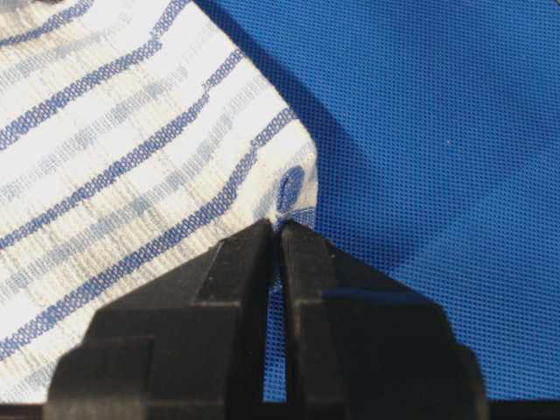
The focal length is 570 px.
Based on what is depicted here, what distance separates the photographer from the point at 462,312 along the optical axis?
6.65 inches

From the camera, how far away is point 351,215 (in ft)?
0.567

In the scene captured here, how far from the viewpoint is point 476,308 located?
169 mm

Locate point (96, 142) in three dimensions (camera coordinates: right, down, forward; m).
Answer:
(-0.054, -0.023, 0.171)

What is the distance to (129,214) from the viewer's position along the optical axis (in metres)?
0.169

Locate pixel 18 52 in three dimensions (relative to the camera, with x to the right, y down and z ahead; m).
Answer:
(-0.078, -0.050, 0.172)

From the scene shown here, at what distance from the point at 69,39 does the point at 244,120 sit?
5.9 cm

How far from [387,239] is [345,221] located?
1.4 cm

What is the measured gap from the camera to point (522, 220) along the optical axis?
176 millimetres

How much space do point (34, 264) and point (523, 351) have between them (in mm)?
145

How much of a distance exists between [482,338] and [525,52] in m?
0.095

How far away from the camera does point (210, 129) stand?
0.572 feet

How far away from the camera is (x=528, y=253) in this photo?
0.174 metres

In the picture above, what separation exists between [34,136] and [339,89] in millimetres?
94

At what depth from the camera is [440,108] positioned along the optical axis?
0.182 meters

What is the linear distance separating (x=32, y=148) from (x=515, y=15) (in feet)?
0.531

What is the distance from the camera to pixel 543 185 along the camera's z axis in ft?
0.586

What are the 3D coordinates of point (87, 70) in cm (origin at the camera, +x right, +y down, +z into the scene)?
(-5.7, -4.5, 17.3)
